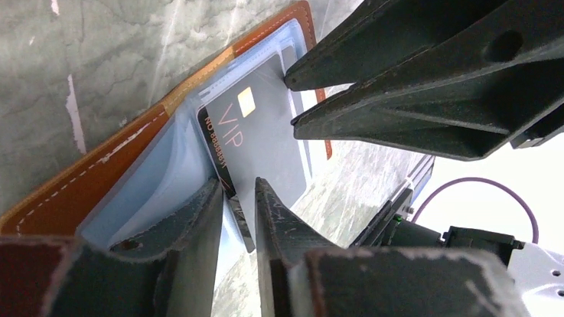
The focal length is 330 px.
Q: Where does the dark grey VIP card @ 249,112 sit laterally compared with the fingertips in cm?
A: right 0.5 centimetres
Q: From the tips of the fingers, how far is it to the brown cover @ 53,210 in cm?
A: about 7.4 centimetres
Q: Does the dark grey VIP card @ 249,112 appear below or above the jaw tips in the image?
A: above
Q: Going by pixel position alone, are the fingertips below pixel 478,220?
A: no
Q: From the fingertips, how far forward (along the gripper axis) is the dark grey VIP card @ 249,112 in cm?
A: about 2.8 centimetres
